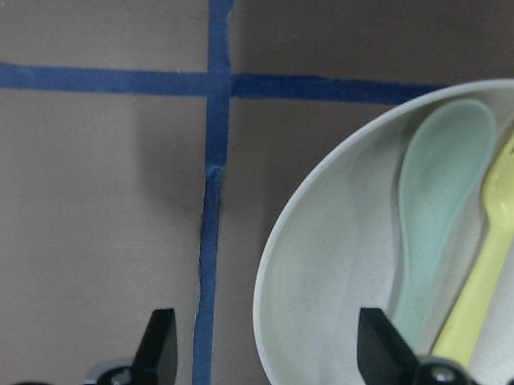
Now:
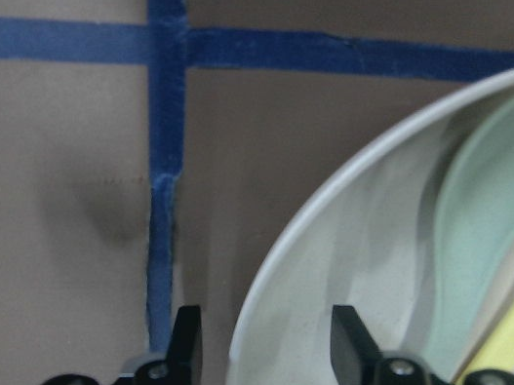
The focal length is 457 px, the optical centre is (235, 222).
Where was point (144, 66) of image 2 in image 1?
[204, 98]
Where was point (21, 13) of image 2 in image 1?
[135, 67]
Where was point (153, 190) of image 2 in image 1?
[207, 176]
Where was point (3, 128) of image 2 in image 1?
[118, 135]
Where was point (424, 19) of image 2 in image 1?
[382, 66]
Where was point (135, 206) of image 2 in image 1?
[194, 187]
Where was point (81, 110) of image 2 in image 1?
[165, 124]
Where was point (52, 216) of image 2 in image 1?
[142, 193]
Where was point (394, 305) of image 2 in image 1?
[378, 268]
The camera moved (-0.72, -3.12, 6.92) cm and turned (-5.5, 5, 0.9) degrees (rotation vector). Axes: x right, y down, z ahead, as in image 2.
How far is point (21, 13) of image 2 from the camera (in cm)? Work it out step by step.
In image 1: (135, 67)
Lens distortion: small
With the camera's turn undone = (135, 67) rotated by (5.5, -5, -0.9) degrees = (84, 14)
Parallax in x = 84 - 21 = 63 px
Pixels from centre = 84 - 235 = -151 px
Depth = (focal length · move right - pixels from centre · move ahead) / parallax = (457 · (-0.72) - (-151) · 6.92) / 63 = (-329.04 - (-1044.92)) / 63 = 715.88 / 63 = 11.4 cm
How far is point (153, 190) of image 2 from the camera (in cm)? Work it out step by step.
In image 1: (207, 176)
Lens distortion: small
With the camera's turn undone = (207, 176) rotated by (5.5, -5, -0.9) degrees = (165, 131)
Parallax in y = 131 - 190 = -59 px
Pixels from centre = 131 - 222 = -91 px
Depth = (focal length · move down - pixels from centre · move ahead) / parallax = (457 · (-3.12) - (-91) · 6.92) / (-59) = (-1425.84 - (-629.72)) / (-59) = -796.12 / (-59) = 13.5 cm
